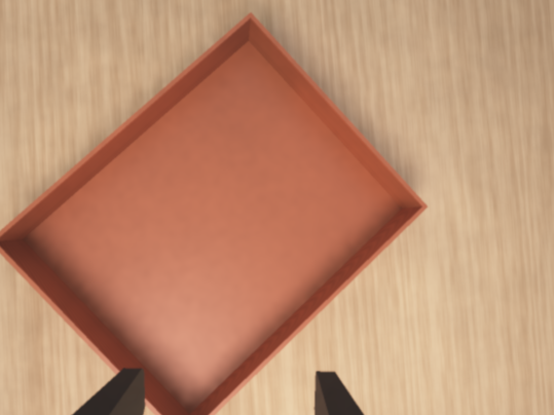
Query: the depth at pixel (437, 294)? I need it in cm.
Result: About 37.7cm.
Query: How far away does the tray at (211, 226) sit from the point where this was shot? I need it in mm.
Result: Depth: 351mm.
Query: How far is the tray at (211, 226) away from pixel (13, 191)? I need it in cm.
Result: The distance is about 18.1cm.
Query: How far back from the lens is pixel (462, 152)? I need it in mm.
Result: Roughly 386mm.
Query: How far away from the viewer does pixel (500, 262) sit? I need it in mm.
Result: Estimated at 386mm.
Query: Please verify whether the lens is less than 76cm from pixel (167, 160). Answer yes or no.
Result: yes
